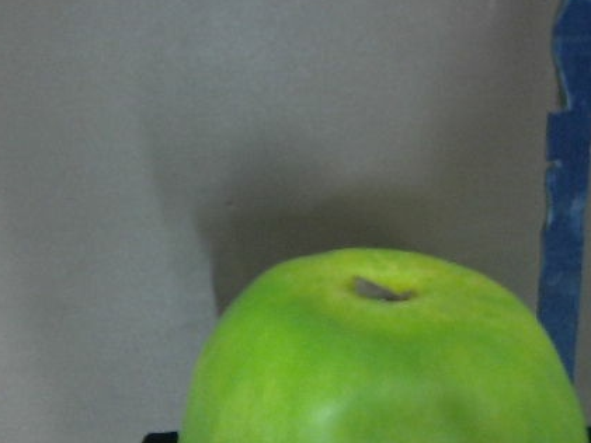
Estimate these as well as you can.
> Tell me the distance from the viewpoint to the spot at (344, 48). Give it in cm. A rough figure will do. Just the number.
14
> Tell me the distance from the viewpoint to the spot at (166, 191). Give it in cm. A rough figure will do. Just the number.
16
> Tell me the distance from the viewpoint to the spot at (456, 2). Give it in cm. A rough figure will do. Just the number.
13
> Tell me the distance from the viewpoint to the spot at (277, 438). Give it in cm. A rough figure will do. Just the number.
12
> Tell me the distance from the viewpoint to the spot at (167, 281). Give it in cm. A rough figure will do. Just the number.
17
